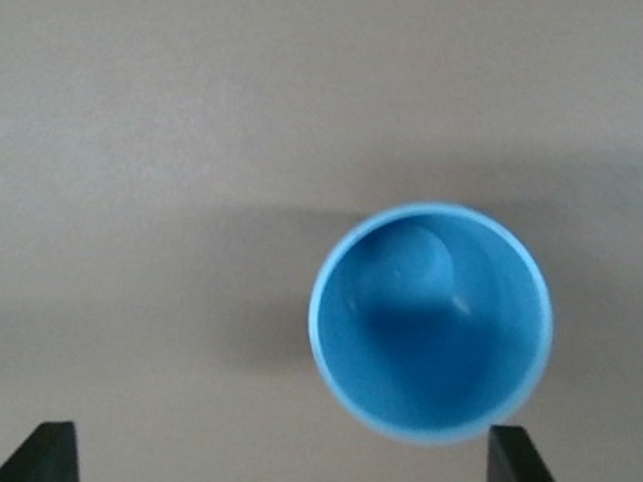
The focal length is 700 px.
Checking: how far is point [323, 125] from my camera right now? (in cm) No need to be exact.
Roughly 34 cm.
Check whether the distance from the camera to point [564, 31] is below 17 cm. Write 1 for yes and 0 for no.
0
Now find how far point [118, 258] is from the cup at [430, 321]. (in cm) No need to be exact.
Roughly 16 cm.
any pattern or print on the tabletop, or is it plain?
It's plain, a greyish-beige surface with no print on it, just some soft shadows.
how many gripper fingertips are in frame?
Two
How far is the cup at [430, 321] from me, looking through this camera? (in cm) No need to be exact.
Roughly 35 cm.
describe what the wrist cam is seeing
The camera looks down at a plain greyish-beige surface with a blue cup standing on it, open end facing the camera. The cup is right of center and casts soft shadows to its sides. Two dark gripper fingertips poke in along the bottom edge.
